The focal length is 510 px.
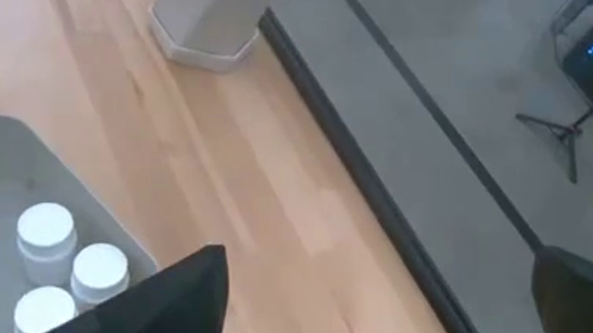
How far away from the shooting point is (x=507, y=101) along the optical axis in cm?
234.6

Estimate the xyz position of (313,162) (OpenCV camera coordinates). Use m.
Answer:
(0.021, -0.004, 0.593)

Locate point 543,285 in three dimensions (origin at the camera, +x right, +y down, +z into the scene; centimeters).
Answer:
(5.0, 2.4, 9.8)

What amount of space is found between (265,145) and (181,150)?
0.310 ft

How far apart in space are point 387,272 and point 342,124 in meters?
0.192

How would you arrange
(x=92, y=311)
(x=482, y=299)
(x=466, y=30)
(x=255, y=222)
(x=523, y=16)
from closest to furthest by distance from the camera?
1. (x=92, y=311)
2. (x=255, y=222)
3. (x=482, y=299)
4. (x=466, y=30)
5. (x=523, y=16)

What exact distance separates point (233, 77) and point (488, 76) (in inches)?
81.77

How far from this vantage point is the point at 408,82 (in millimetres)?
2211

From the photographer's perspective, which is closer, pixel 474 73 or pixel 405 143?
pixel 405 143

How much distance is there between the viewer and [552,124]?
226.7cm

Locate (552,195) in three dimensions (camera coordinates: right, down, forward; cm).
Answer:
(107.1, 12.1, 205.5)

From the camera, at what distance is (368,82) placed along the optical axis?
83.96 inches

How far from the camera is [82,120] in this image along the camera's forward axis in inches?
20.81

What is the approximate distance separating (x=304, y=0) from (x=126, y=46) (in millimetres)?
1859

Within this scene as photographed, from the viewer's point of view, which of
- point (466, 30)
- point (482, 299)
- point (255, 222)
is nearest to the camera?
point (255, 222)

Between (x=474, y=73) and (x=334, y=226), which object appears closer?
(x=334, y=226)

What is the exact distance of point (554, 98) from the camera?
2494 millimetres

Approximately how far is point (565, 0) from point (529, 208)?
186.3 centimetres

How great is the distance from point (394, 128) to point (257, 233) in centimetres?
157.1

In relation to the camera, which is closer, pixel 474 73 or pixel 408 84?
pixel 408 84

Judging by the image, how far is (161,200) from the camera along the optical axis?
1.640ft

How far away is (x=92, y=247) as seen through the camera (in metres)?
0.372

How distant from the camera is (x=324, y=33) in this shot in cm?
224.5
